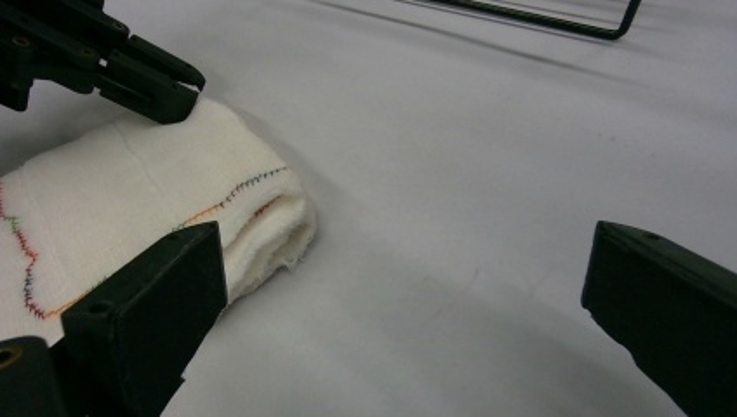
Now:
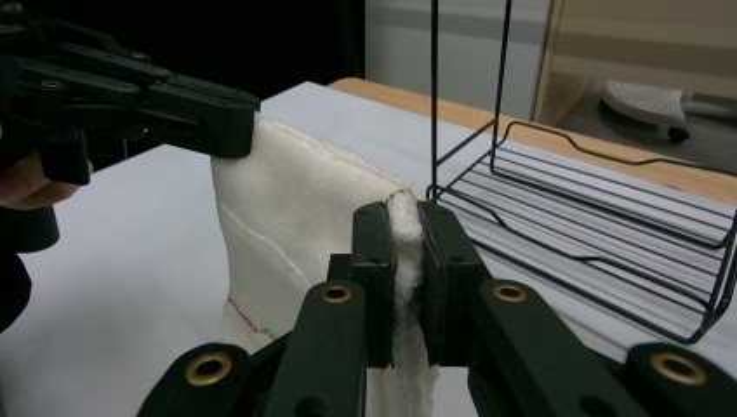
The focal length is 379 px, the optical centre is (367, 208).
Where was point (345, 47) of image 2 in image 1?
out of view
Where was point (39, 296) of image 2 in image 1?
out of view
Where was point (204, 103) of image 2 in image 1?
moved
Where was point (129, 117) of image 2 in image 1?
moved
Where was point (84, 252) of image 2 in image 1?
out of view
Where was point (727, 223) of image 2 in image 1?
out of view
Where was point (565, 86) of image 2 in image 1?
out of view
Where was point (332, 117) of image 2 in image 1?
out of view
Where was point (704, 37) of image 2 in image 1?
out of view
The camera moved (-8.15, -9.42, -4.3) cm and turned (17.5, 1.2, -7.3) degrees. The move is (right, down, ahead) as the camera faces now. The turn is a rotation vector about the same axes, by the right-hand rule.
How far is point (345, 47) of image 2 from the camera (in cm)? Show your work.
Match in image 1: out of view, so can't triangulate
Depth by eye ≈ 158.4 cm
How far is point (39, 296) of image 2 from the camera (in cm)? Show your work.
Match in image 1: out of view, so can't triangulate
Depth by eye ≈ 32.7 cm
